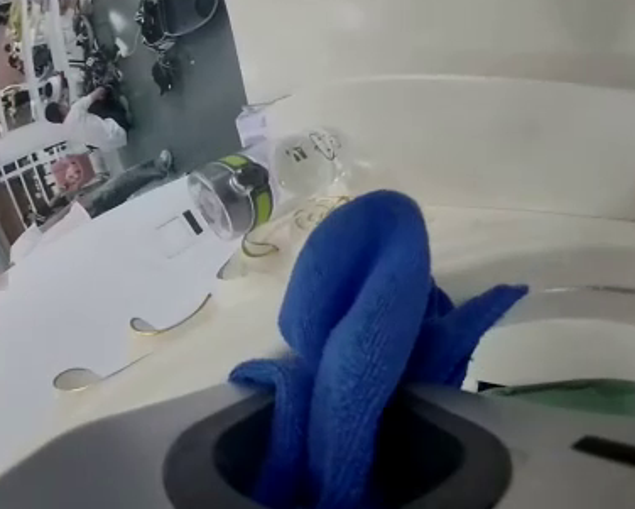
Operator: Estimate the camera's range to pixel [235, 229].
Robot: 18 centimeters
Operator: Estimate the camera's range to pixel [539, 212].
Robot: 19 centimeters
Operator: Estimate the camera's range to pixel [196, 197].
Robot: 17 centimeters
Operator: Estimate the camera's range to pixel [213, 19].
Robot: 107 centimeters
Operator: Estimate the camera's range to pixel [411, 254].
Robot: 9 centimeters
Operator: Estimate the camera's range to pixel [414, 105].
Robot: 22 centimeters
